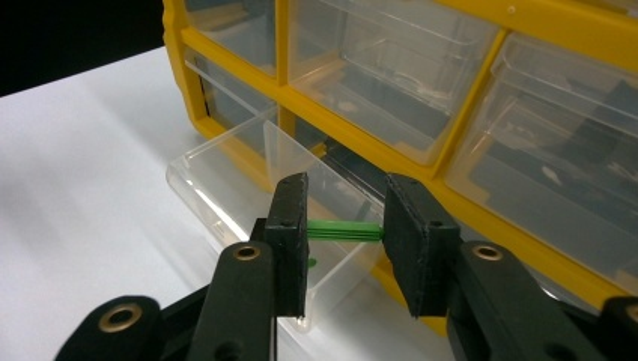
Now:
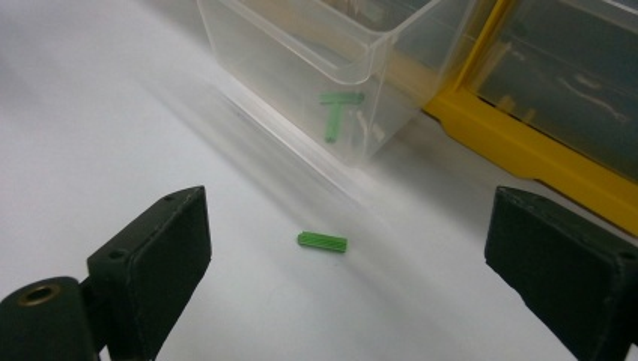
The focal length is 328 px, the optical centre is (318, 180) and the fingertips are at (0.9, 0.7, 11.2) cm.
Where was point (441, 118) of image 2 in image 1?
[381, 281]
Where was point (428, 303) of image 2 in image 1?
out of view
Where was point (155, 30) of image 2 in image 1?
[159, 180]
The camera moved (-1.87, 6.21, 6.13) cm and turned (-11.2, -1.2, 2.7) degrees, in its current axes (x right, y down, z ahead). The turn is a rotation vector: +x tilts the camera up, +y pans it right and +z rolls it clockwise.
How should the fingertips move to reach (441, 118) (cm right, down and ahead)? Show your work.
Match in image 1: (381, 281)
Lens distortion: small
Corrected for the turn = (381, 281) rotated by (11.2, 1.2, -2.7) degrees = (389, 211)
Shift in y = 211 − 118 = 93 px
Pixels from centre = 211 − 180 = 31 px
Depth = (focal length × move down − pixels from centre × move ahead) / shift = (328 × 6.21 − 31 × 6.13) / 93 = (2036.88 − 190.03) / 93 = 1846.85 / 93 = 19.9 cm
Right of the camera = (x − centre x) × depth / focal length = (441 − 318) × 19.9 / 328 = 7.5 cm
Down from the camera = (y − centre y) × depth / focal length = (118 − 180) × 19.9 / 328 = -3.8 cm
Offset = (right, down, depth) − fingertips = (7.5, -3.8, 19.9) − (0.9, 0.7, 11.2) = (6.6, -4.5, 8.7) cm
Between the fingers? no
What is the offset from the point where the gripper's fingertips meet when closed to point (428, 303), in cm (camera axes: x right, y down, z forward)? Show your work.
Match in image 1: out of view, so can't triangulate
Depth ≈ 15.6 cm
Right of the camera = (x − centre x) × depth / focal length = (428 − 318) × 15.6 / 328 = 5.2 cm
Down from the camera = (y − centre y) × depth / focal length = (303 − 180) × 15.6 / 328 = 5.8 cm
Offset = (right, down, depth) − fingertips = (5.2, 5.8, 15.6) − (0.9, 0.7, 11.2) = (4.3, 5.1, 4.4) cm
Between the fingers? no
